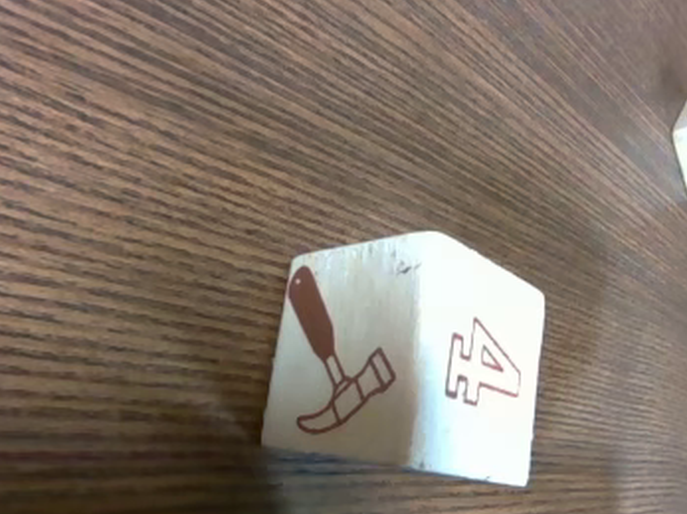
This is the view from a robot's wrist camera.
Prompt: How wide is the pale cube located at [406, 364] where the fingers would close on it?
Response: 0.039 metres, roughly.

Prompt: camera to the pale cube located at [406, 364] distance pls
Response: The pale cube located at [406, 364] sits about 0.079 metres away.

